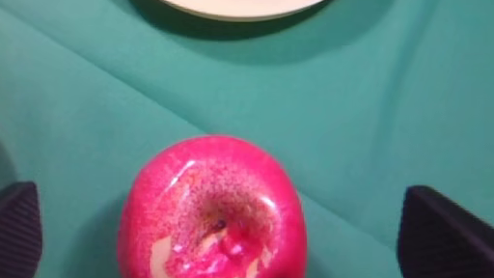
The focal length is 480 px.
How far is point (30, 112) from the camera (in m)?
0.259
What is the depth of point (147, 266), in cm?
16.2
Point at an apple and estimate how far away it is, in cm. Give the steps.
Location: (212, 232)
Endpoints: (119, 229), (305, 229)
Size in pixels = 305 − 119 = 186 px
True size ≈ 6.8 cm
Depth = focal length × true size ÷ size in pixels = 480 × 6.8 ÷ 186 = 17.5 cm
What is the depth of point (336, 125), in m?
0.257
